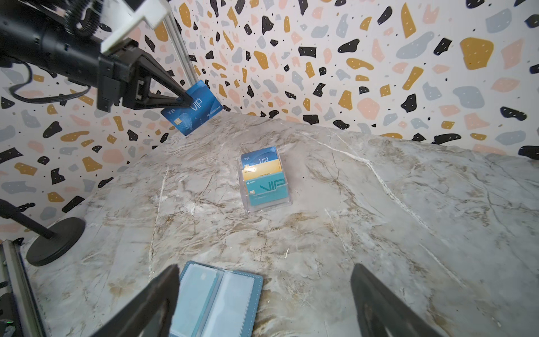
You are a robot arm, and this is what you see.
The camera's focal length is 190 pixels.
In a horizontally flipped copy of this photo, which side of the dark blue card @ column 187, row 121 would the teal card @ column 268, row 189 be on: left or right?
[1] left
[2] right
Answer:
[1]
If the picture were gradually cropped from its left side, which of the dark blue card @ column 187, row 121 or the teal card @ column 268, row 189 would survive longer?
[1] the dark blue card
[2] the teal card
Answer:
[2]
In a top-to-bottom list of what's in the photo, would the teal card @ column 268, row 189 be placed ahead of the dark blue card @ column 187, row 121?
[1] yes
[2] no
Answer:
[2]
